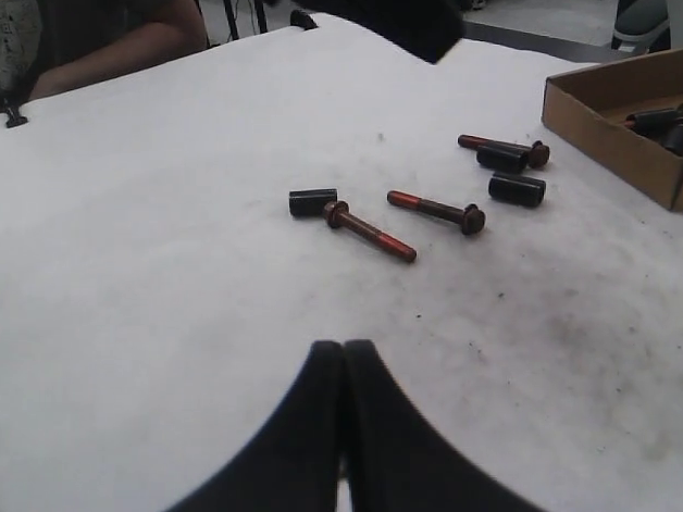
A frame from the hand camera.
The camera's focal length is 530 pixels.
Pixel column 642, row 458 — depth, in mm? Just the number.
225

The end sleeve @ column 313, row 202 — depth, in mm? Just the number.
378

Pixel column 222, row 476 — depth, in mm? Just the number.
69

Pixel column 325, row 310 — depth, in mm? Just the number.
309

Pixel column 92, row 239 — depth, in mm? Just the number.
389

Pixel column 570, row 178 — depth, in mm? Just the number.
392

